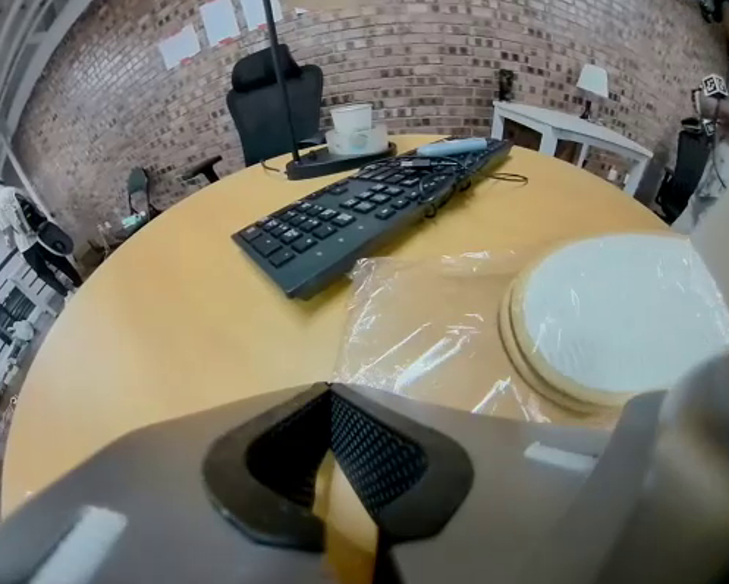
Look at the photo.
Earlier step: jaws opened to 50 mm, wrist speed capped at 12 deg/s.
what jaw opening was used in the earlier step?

The jaws were opened to 50 mm.

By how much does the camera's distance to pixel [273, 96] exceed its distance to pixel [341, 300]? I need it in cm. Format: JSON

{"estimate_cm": 62.1}

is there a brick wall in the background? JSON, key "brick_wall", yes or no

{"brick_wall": "yes"}

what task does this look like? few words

tabletop handling, possibly tidying; exact task unclear

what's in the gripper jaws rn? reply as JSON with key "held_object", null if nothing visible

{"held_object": null}

